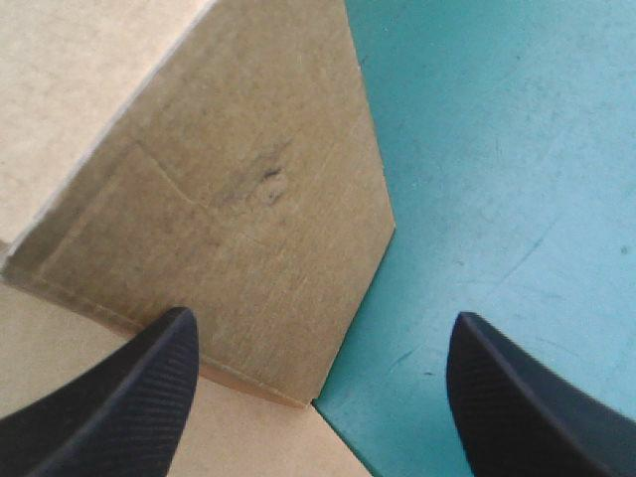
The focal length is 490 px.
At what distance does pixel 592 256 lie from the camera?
0.233 meters

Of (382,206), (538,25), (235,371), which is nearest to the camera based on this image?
(235,371)

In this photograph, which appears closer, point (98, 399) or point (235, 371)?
point (98, 399)

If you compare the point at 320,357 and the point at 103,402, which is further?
the point at 320,357

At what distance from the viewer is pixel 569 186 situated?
0.807ft

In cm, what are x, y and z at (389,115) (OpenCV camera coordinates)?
(4.2, -5.8, 28.6)

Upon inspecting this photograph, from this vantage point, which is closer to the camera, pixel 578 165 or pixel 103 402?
pixel 103 402

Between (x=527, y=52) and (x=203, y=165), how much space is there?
23.1cm

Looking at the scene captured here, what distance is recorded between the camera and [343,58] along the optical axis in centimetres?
13.9

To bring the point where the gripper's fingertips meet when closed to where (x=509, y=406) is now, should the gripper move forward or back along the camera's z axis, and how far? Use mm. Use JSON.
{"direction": "back", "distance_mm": 34}

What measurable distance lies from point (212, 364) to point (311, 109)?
8.1cm

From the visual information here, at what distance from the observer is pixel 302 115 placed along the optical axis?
0.134m

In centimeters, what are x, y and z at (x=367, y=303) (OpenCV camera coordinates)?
(2.6, 4.6, 25.4)

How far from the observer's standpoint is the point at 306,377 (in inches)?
8.85

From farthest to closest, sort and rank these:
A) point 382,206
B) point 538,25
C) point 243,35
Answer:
point 538,25
point 382,206
point 243,35

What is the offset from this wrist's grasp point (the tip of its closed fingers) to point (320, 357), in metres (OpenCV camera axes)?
(0.000, 0.034, 0.107)

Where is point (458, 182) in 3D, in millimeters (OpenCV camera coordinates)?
(76, -18, 262)

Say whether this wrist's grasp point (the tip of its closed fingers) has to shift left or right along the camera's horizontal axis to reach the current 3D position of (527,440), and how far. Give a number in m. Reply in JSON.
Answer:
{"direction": "right", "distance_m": 0.033}

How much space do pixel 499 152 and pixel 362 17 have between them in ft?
0.412

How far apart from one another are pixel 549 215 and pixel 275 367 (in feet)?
0.502

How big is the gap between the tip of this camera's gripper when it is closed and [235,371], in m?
0.054

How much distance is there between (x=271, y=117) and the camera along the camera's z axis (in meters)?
0.123

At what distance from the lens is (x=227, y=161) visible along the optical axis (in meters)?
0.116

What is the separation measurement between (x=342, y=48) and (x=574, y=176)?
0.546 ft

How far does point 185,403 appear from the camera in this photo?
113 mm

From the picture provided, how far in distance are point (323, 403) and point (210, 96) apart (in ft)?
0.610

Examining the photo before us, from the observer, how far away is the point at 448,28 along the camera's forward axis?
29.3 centimetres
